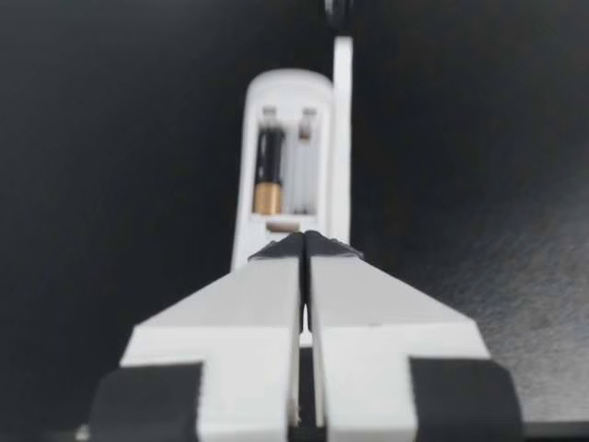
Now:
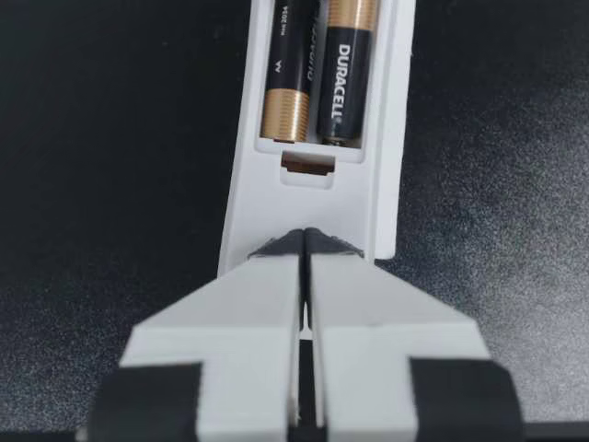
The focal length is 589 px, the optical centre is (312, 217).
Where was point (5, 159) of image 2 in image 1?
[87, 248]
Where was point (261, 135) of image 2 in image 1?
[253, 212]
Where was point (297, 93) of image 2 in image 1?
[274, 184]
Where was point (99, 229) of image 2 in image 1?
[150, 289]
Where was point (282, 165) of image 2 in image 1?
[267, 229]
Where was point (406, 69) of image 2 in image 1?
[346, 172]
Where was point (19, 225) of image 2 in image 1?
[96, 290]
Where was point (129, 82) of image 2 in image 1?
[168, 194]
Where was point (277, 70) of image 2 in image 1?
[261, 173]
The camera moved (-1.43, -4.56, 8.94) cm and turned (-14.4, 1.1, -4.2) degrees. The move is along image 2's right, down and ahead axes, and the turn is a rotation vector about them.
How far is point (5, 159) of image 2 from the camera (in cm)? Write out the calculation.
In image 1: (87, 248)
Lens distortion: small
Corrected for the turn = (87, 248) rotated by (14.4, -1.1, 4.2) degrees = (73, 80)
Shift in y = 80 - 159 = -79 px
Pixels from centre = 80 - 217 = -137 px
Depth = (focal length * move down - pixels from centre * move ahead) / shift = (589 * (-4.56) - (-137) * 8.94) / (-79) = (-2685.84 - (-1224.78)) / (-79) = -1461.06 / (-79) = 18.5 cm
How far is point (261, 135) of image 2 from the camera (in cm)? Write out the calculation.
In image 1: (253, 212)
Lens distortion: small
Corrected for the turn = (253, 212) rotated by (14.4, -1.1, 4.2) degrees = (245, 55)
Shift in y = 55 - 135 = -80 px
Pixels from centre = 55 - 217 = -162 px
Depth = (focal length * move down - pixels from centre * move ahead) / shift = (589 * (-4.56) - (-162) * 8.94) / (-80) = (-2685.84 - (-1448.28)) / (-80) = -1237.56 / (-80) = 15.5 cm
